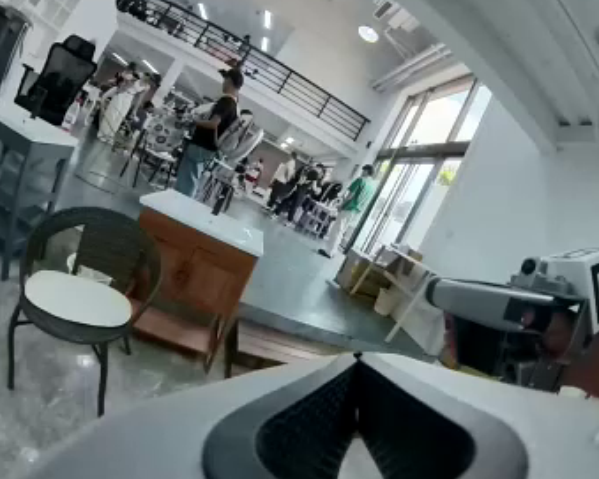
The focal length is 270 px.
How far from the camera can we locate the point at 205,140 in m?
2.342

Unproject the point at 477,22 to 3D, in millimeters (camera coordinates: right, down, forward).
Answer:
(1255, -1670, 1347)

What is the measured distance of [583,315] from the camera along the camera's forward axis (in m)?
0.142

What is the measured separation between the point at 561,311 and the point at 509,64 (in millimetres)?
2473

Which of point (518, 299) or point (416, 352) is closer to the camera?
point (518, 299)

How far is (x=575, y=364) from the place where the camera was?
0.501 feet

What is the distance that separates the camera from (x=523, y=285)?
201 mm

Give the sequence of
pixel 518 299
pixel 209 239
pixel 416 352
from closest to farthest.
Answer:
pixel 518 299
pixel 209 239
pixel 416 352

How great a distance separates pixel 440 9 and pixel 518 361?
7.120 feet

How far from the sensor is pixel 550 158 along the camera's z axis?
71.99 inches

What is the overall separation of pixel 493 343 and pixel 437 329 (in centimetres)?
249.5

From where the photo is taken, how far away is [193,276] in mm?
1306

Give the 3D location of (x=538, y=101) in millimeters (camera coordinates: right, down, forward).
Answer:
(2083, -1265, 1604)

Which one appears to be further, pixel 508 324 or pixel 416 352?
pixel 416 352

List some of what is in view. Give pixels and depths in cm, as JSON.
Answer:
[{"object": "chair", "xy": [128, 255], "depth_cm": 113.1}]

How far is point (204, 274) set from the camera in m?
1.314

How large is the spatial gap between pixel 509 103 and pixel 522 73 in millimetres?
296

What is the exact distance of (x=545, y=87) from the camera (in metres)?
1.502
